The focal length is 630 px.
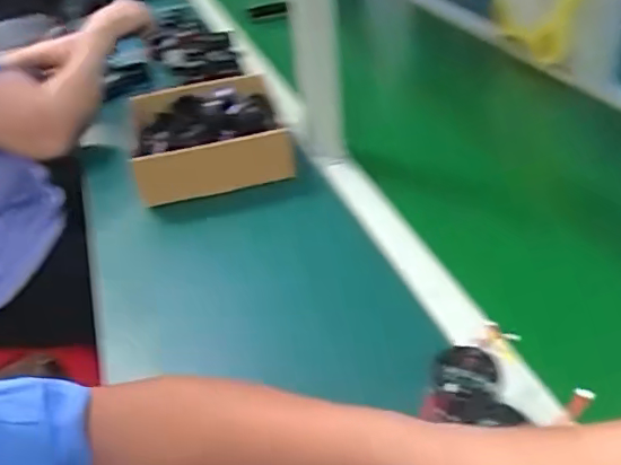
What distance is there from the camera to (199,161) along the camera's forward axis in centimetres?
75.4

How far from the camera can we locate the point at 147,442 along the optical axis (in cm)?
33.4

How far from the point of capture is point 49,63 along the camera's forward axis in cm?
95.8

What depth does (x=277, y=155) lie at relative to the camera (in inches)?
30.26

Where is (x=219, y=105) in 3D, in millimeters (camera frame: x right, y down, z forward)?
(-119, -167, 830)

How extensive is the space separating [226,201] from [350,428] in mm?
541

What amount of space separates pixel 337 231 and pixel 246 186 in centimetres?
14.4

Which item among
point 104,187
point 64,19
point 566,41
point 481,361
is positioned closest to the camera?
point 481,361

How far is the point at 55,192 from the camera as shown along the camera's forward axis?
1.074 m

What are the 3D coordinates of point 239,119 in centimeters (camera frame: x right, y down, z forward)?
(-8.9, -14.3, 79.6)

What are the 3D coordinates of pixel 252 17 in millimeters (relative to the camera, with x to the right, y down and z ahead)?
(-125, -462, 1355)

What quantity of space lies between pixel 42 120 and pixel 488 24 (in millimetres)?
792

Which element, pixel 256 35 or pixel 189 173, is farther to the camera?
pixel 256 35

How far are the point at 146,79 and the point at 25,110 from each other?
371 mm

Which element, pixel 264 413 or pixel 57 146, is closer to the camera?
pixel 264 413

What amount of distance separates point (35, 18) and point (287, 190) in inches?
41.85

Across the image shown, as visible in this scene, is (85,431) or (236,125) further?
(236,125)

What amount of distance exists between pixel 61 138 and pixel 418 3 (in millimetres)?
997

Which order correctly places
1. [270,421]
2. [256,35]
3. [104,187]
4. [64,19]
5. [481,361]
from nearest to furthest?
[270,421] → [481,361] → [104,187] → [256,35] → [64,19]

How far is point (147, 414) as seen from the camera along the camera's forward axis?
13.27 inches

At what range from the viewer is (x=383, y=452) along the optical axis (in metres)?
0.270

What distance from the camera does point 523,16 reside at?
1027mm

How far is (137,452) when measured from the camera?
33.6 centimetres
